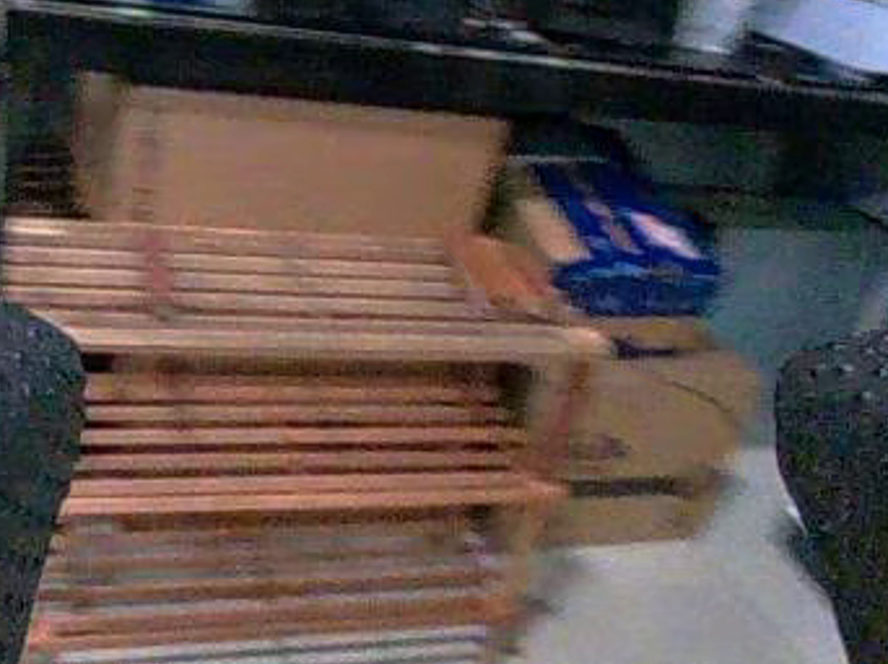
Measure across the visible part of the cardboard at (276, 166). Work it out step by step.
Actual size ≈ 45.0 cm
Edges: (93, 149), (491, 186)
Size in pixels = √((491 - 93)² + (186 - 149)²) = 400 px
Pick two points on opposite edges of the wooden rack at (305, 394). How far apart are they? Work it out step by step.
Actual size ≈ 42.1 cm
Edges: (298, 234), (316, 631)
Size in pixels = √((316 - 298)² + (631 - 234)²) = 397 px
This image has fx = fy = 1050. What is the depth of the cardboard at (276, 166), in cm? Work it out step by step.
Distance = focal length · actual size / size in pixels = 1050 · 45.0 / 400 = 118.1 cm
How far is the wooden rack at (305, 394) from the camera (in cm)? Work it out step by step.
Distance = focal length · actual size / size in pixels = 1050 · 42.1 / 397 = 111.3 cm
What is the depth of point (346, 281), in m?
1.06
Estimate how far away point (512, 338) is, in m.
1.00
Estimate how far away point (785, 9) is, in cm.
138.1
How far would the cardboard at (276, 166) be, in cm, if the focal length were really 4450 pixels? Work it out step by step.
Distance = focal length · actual size / size in pixels = 4450 · 45.0 / 400 = 500.6 cm
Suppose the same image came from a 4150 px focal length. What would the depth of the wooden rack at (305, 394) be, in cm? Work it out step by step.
Distance = focal length · actual size / size in pixels = 4150 · 42.1 / 397 = 440.1 cm
